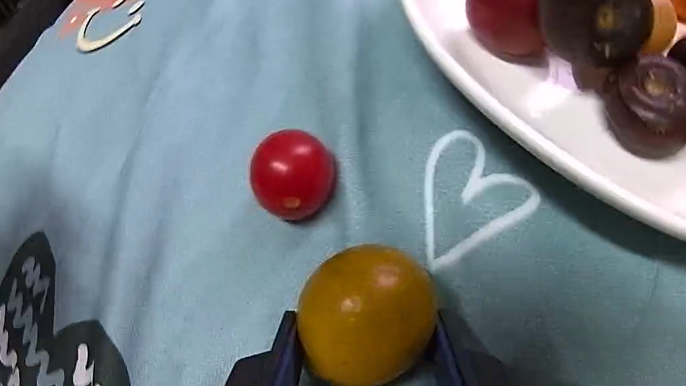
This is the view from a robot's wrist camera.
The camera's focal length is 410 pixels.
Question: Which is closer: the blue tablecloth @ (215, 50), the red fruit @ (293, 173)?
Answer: red fruit

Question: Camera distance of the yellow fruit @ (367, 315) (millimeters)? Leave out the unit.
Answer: 99

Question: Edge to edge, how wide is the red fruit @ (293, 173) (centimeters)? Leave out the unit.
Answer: 3.1

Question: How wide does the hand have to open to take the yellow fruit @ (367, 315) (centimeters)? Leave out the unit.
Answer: 3.8

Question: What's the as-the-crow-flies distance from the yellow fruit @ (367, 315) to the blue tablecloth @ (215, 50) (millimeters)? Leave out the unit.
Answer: 164

